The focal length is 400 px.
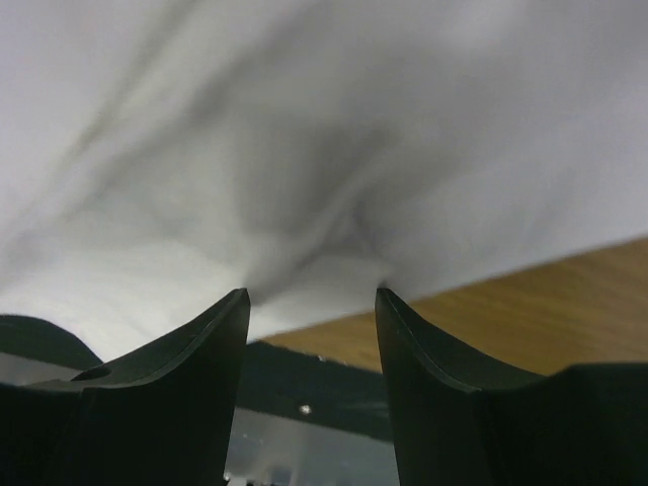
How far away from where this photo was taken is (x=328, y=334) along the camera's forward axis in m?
0.195

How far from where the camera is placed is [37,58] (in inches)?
3.74

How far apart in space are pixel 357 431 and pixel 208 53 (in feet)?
1.028

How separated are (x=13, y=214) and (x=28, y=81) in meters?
0.068

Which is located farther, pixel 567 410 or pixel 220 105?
pixel 220 105

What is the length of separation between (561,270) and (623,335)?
58 mm

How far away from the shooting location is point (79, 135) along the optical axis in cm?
11.1

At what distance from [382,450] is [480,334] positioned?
0.804ft

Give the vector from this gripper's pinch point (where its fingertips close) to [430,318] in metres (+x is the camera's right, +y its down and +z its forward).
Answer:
(0.051, 0.012, 0.022)

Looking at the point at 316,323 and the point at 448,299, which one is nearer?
the point at 448,299

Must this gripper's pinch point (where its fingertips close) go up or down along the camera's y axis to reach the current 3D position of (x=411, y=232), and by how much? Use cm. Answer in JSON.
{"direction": "up", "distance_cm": 2.4}

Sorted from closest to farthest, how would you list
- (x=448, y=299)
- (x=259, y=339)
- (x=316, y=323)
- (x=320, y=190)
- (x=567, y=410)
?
(x=567, y=410), (x=320, y=190), (x=448, y=299), (x=316, y=323), (x=259, y=339)

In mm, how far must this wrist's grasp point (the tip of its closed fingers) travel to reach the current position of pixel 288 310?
33

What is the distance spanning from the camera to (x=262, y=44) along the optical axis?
0.085 metres

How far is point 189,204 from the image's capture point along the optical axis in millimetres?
129

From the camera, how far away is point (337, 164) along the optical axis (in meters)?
0.109

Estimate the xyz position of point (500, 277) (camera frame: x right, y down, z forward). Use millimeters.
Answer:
(62, 12, 142)

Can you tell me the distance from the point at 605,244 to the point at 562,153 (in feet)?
0.139

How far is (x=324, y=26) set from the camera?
0.081m

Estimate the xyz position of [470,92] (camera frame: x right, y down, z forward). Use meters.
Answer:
(0.032, -0.034, 0.088)

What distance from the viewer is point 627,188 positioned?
103 millimetres

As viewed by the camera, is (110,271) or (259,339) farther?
(259,339)

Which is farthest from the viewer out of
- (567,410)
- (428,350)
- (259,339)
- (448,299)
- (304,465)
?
(304,465)

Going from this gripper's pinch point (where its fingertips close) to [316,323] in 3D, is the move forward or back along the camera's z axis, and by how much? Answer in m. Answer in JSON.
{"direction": "forward", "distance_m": 0.038}

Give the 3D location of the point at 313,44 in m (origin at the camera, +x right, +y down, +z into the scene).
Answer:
(-0.003, -0.043, 0.084)

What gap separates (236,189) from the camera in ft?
0.398
